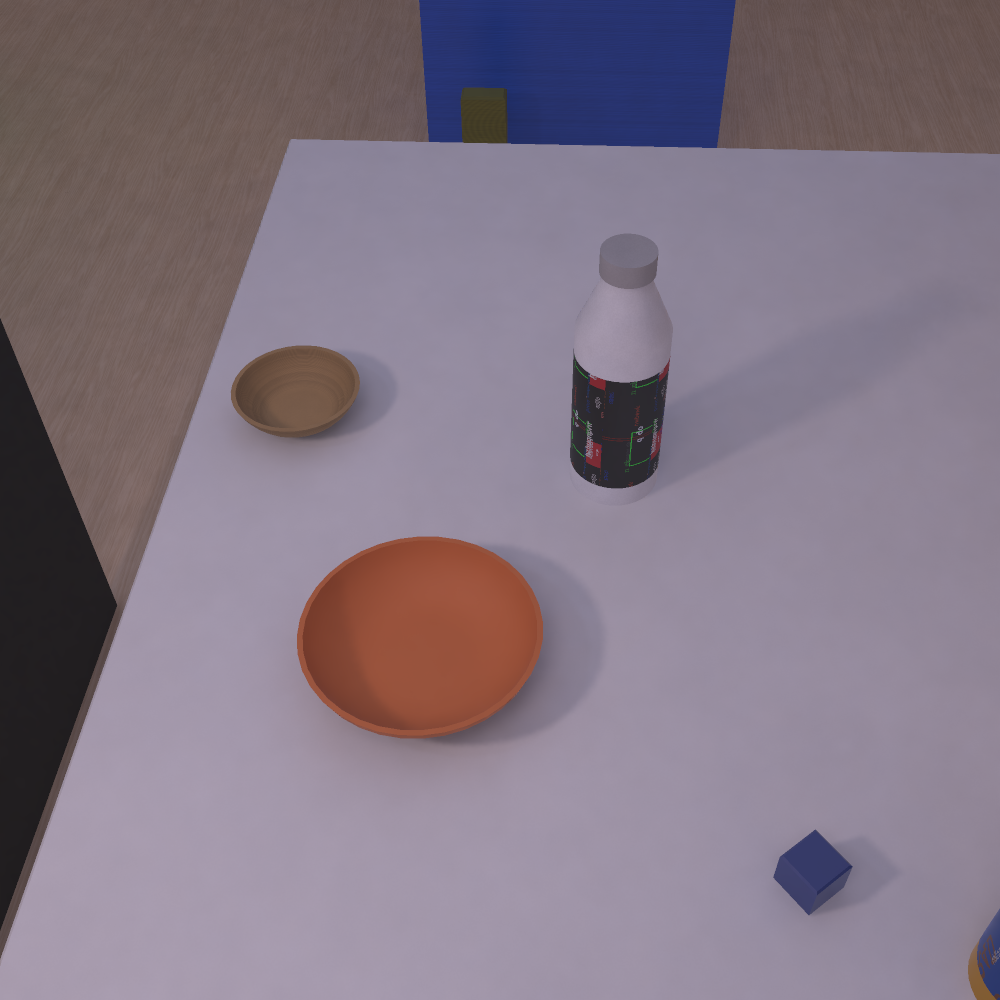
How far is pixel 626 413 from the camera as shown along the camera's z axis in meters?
0.667

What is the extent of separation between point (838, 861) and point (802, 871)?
1.8cm

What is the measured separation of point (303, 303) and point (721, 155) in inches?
14.58

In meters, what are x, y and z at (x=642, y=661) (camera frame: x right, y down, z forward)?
(0.076, 0.086, 0.645)

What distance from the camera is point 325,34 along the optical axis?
257.3 cm

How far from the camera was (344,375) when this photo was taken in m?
0.783

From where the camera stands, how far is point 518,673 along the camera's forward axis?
62.0 centimetres

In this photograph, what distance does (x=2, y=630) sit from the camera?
122.5 centimetres

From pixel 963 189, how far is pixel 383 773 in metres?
0.660

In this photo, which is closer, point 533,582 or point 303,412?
point 533,582

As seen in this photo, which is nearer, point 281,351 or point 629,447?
point 629,447

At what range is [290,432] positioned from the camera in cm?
73.9

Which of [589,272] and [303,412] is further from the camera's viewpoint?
[589,272]

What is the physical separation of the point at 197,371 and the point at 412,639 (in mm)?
1284

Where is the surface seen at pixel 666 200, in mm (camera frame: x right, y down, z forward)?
(130, -233, 940)

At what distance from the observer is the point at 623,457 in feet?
2.271

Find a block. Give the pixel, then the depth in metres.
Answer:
[812,872], 0.539 metres

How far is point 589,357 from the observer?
648 millimetres
